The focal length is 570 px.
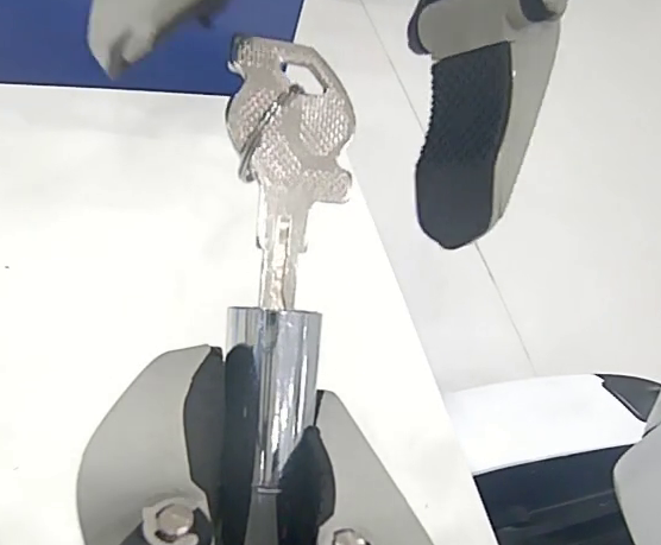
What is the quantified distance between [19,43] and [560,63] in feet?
7.579

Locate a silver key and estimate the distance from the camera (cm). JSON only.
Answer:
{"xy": [290, 156], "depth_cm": 11.6}

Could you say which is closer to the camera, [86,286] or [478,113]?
[478,113]

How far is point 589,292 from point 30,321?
1613 mm

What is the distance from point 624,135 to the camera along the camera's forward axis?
7.562 feet

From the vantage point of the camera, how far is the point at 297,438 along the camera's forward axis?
0.103m

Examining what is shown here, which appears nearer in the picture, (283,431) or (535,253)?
(283,431)

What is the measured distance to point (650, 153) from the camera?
2.288m

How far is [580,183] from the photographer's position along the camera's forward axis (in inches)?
79.83

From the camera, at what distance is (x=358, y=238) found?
1.916ft

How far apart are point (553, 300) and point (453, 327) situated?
352 mm

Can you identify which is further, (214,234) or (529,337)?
(529,337)

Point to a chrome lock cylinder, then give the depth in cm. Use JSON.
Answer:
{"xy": [275, 384], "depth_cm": 10.3}

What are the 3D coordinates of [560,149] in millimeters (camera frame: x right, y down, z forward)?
(770, -404, 2122)

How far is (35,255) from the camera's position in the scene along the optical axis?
1.486 feet

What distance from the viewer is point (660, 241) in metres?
1.969

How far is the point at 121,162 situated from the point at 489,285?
1.223 metres

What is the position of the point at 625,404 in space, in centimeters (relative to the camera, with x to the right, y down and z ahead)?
(47.0, 20.8, 92.2)

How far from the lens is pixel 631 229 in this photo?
1960 mm
